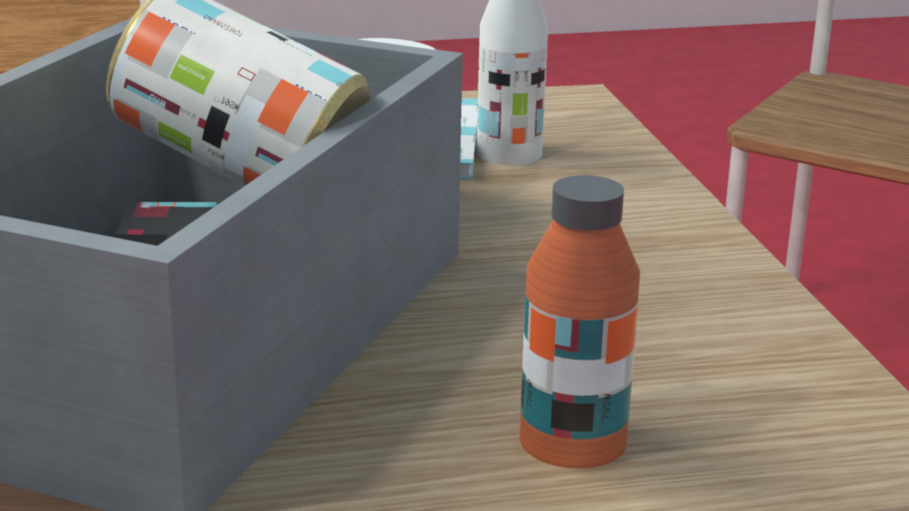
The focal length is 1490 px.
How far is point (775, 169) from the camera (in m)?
3.56
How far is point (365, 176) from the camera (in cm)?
71.3
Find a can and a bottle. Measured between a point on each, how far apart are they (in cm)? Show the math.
Can: at (225, 86), depth ≈ 69.3 cm
Bottle: at (579, 329), depth ≈ 62.5 cm
Difference in the image plane ≈ 19.4 cm
Depth difference = 69.3 - 62.5 = 6.8 cm
Total distance = sqrt(difference in the image plane^2 + depth difference^2) = sqrt(19.4^2 + 6.8^2) = 20.6 cm
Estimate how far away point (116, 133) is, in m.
0.85
